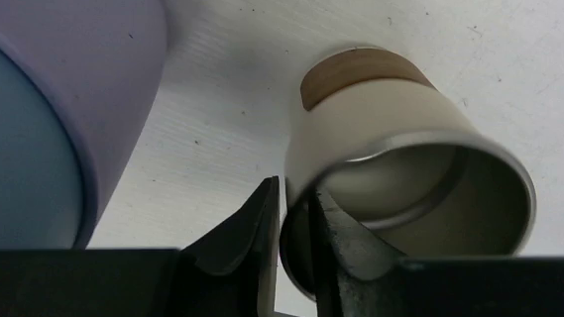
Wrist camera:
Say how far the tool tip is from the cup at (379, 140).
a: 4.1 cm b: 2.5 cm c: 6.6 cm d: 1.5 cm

a

